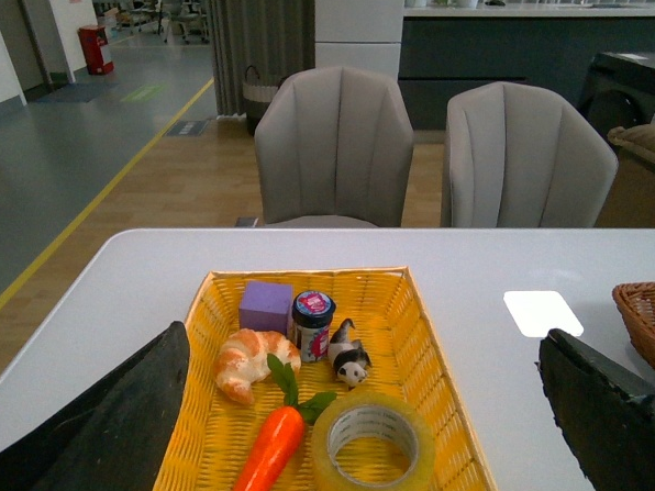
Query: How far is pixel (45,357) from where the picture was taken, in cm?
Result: 56.0 cm or so.
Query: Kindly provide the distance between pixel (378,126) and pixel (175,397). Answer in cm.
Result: I get 113.8 cm.
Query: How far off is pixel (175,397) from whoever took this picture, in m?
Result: Maybe 0.092 m.
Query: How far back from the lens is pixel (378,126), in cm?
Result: Somewhere near 116.4 cm.
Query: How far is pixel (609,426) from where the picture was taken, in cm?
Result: About 7.9 cm from the camera.
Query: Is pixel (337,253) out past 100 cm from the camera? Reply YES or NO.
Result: NO.
